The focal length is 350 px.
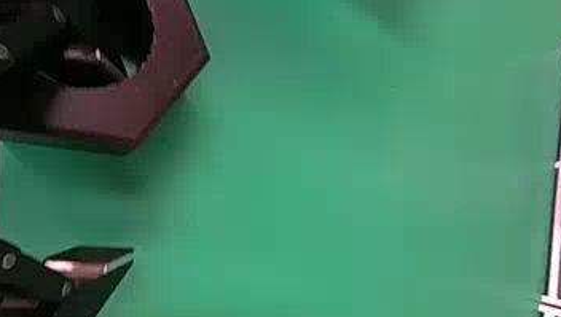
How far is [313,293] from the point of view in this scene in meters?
0.220

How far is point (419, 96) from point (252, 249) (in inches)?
7.50

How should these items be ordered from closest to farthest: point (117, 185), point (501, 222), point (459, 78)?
1. point (117, 185)
2. point (459, 78)
3. point (501, 222)

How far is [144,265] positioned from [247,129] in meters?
0.091

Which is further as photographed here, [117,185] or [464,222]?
[464,222]

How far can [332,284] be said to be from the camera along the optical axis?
228 mm

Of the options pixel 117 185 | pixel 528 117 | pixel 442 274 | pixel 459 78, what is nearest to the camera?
pixel 117 185

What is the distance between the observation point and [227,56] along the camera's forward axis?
20.0 centimetres

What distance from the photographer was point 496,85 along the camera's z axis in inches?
13.82

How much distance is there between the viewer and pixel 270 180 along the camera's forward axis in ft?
0.682

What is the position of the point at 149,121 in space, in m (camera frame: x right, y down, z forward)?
(-0.047, -0.013, 0.124)

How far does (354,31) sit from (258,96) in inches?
3.89

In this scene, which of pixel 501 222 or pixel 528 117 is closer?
pixel 501 222

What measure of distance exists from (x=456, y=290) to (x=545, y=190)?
0.651 feet

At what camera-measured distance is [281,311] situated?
8.11 inches

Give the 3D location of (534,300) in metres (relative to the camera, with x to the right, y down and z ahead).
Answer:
(0.282, 0.158, 0.372)

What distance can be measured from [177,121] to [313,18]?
12.0cm

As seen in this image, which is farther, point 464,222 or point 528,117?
point 528,117

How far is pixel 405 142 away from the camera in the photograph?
27.4 cm

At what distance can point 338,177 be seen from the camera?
23.6cm

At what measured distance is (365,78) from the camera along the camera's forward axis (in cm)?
25.6

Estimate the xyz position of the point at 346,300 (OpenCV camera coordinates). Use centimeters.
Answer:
(4.6, 9.8, 23.4)

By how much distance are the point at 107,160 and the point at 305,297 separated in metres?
0.141
